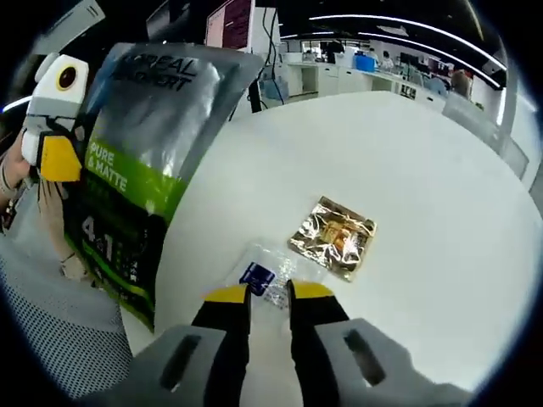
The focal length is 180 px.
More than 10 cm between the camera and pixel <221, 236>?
Yes.
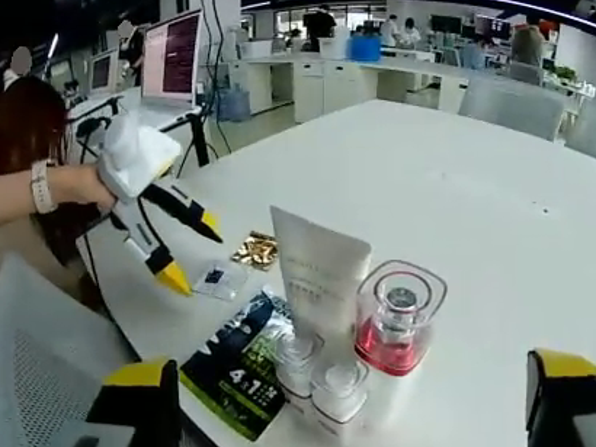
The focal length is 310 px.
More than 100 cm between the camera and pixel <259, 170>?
No.
